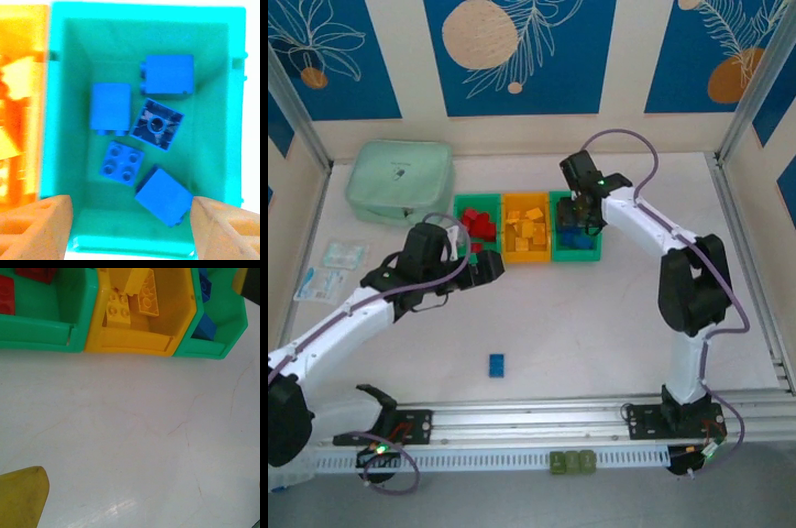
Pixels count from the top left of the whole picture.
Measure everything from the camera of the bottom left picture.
Query: Sideways and up-down adjustment to point the claw at the orange-yellow container located at (133, 341)? No need to be exact.
Result: left 2 cm, up 3 cm
Query: How much more forward travel do the fingers need to be level with the orange-yellow container located at (133, 341)? No need to be exact.
Result: roughly 17 cm
